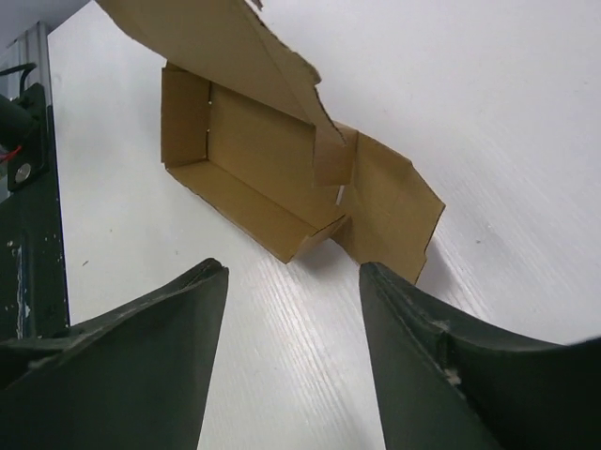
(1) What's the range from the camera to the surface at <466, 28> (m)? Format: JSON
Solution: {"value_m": 0.332}
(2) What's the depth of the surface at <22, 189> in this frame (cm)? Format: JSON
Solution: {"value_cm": 50.5}
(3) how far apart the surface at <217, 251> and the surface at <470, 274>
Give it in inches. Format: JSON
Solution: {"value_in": 8.5}
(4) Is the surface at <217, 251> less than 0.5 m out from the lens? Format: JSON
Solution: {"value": true}
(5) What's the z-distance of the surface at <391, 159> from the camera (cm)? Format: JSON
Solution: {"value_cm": 22.6}
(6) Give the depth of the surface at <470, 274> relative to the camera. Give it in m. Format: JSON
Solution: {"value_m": 0.257}
